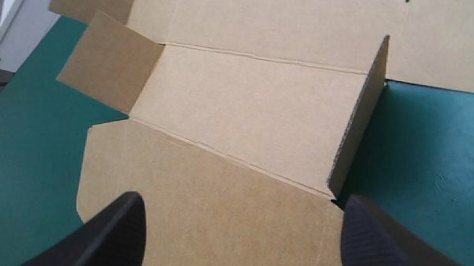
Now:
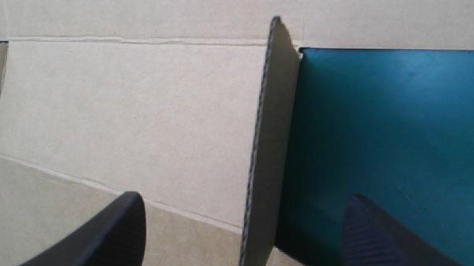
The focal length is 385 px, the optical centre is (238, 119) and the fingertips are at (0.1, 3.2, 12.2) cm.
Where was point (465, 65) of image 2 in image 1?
out of view
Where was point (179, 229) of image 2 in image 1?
[263, 186]
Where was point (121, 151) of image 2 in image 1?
[233, 128]
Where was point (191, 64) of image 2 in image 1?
[302, 78]
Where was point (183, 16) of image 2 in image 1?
[305, 48]
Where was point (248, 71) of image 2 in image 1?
[344, 88]
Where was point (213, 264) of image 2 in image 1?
[283, 215]
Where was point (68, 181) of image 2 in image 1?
[185, 143]
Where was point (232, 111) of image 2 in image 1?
[325, 112]
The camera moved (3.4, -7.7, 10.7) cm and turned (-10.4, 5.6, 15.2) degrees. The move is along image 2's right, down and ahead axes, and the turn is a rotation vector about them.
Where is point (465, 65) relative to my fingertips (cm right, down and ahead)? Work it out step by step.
Same point in image 1: out of view, so can't triangulate
Depth by eye ≈ 16.0 cm
Right of the camera = (x − centre x) × depth / focal length = (465 − 238) × 16.0 / 385 = 9.4 cm
Down from the camera = (y − centre y) × depth / focal length = (65 − 119) × 16.0 / 385 = -2.2 cm
From the fingertips = (right, down, depth) − fingertips = (9.4, -2.2, 16.0) − (0.1, 3.2, 12.2) = (9.3, -5.4, 3.8) cm
Between the fingers? no
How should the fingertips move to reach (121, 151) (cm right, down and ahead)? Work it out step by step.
Same point in image 1: (233, 128)
Lens distortion: small
Without the rotation = (233, 128) rotated by (10.4, -5.6, -15.2) degrees = (188, 64)
Parallax in y = 64 − 151 = -87 px
Pixels from centre = 64 − 119 = -55 px
Depth = (focal length × move down − pixels from centre × move ahead) / parallax = (385 × (-7.7) − (-55) × 10.7) / (-87) = (-2964.5 − (-588.5)) / (-87) = -2376 / (-87) = 27.3 cm
Right of the camera = (x − centre x) × depth / focal length = (121 − 238) × 27.3 / 385 = -8.3 cm
Down from the camera = (y − centre y) × depth / focal length = (151 − 119) × 27.3 / 385 = 2.3 cm
From the fingertips = (right, down, depth) − fingertips = (-8.3, 2.3, 27.3) − (0.1, 3.2, 12.2) = (-8.4, -0.9, 15.1) cm
Between the fingers? no
